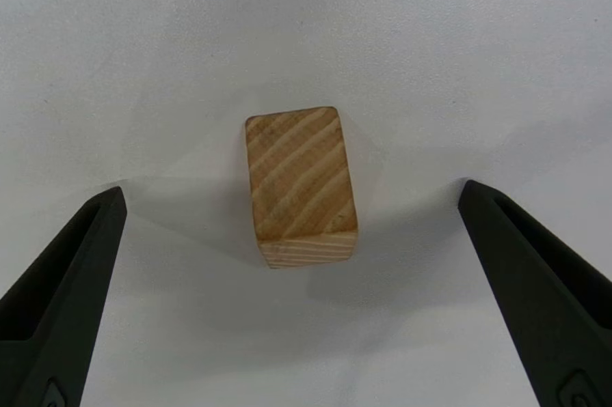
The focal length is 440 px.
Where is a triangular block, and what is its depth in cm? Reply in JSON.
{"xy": [301, 186], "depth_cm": 10.9}
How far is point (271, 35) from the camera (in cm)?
10.8
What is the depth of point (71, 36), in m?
0.109
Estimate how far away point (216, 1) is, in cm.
10.5
